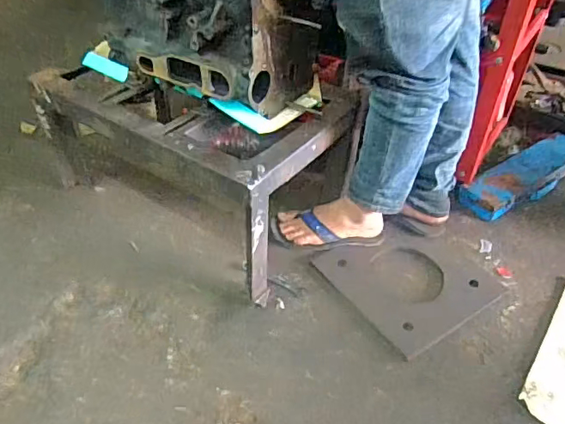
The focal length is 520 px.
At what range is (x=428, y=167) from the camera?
1118mm

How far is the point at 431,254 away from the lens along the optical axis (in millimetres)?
1195

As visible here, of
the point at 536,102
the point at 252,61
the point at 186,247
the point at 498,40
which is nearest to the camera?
the point at 252,61

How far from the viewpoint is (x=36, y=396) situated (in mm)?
910

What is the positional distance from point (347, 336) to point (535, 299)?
42.9 cm

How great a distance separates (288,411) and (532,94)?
50.91 inches

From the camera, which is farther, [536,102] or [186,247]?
[536,102]

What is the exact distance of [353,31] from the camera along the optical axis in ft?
2.766

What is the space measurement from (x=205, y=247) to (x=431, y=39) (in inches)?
25.74

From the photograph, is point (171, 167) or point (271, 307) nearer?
point (171, 167)

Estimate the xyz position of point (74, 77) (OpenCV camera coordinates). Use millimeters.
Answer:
(-451, -291, 1123)

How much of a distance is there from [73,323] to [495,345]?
0.839 m

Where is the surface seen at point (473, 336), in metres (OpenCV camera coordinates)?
(0.381, 0.249, 1.033)

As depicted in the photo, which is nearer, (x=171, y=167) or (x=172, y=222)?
(x=171, y=167)

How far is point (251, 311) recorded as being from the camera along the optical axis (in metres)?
1.054

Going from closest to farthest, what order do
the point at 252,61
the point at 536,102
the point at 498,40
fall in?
the point at 252,61, the point at 498,40, the point at 536,102

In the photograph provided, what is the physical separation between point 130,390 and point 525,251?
0.923 metres

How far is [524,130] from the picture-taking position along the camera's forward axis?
61.94 inches

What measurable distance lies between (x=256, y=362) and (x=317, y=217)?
1.201 ft

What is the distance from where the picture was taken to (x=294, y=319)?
3.445ft

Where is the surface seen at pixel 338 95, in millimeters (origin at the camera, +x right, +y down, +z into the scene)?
(119, -246, 1097)

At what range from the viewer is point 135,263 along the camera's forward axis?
1.172m

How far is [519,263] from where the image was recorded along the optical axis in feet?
3.933
